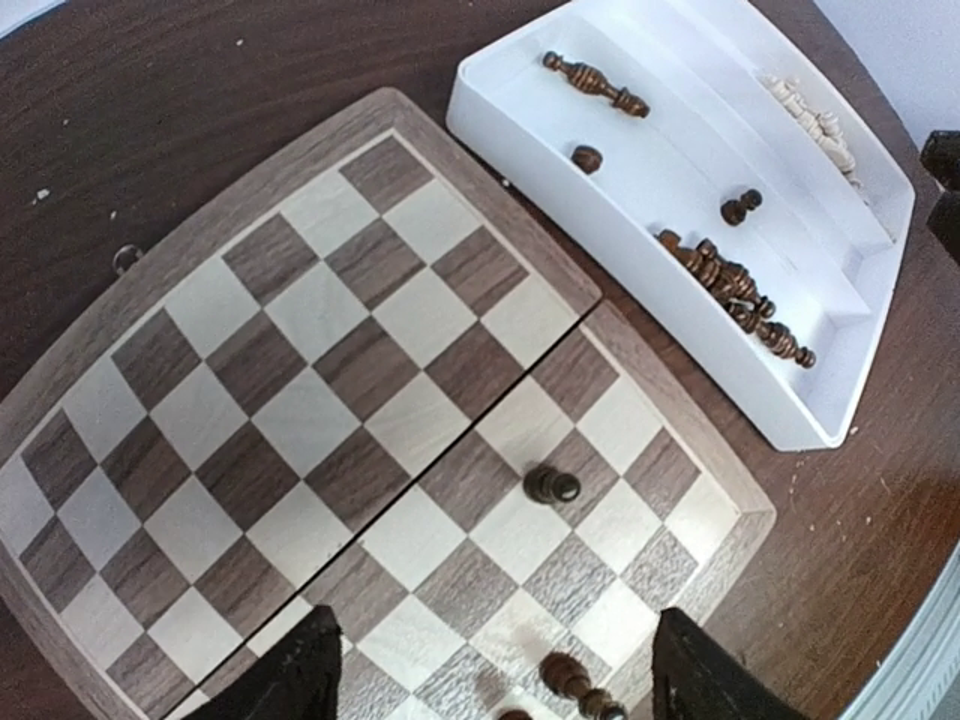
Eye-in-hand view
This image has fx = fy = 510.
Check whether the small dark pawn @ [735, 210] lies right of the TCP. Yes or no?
Yes

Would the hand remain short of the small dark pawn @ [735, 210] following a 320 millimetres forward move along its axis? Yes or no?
No

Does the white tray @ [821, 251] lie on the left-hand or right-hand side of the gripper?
right

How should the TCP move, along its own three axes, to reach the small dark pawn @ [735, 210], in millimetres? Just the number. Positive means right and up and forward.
(141, 66, 223)

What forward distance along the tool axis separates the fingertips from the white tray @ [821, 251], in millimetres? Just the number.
206

